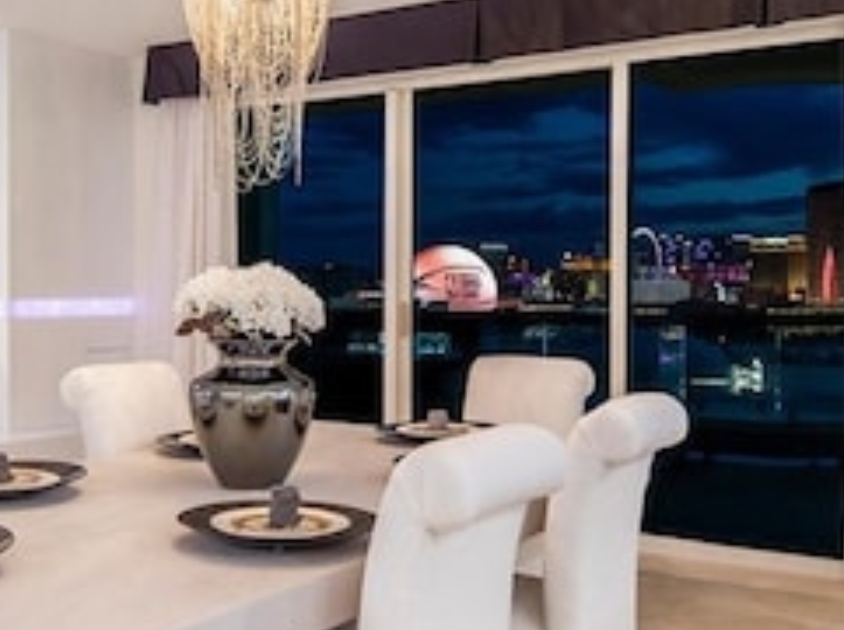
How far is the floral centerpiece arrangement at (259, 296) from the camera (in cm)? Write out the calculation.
Edges: (176, 295), (324, 305)
Actual size ≈ 32.0 cm
Size in the image = √((324 - 176)² + (305 - 295)²) = 148 px
Focal length ≈ 1160 px
Distance from the camera = focal length × actual size / size in the image = 1160 × 32.0 / 148 = 250.8 cm
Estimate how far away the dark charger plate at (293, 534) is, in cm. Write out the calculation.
Edges: (177, 520), (374, 520)
Actual size ≈ 34.3 cm
Size in the image = 374 - 177 = 197 px
Distance from the camera = focal length × actual size / size in the image = 1160 × 34.3 / 197 = 202.0 cm
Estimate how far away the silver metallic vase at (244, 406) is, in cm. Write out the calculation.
Edges: (248, 337), (248, 492)
Actual size ≈ 33.0 cm
Size in the image = 492 - 337 = 155 px
Distance from the camera = focal length × actual size / size in the image = 1160 × 33.0 / 155 = 247.0 cm
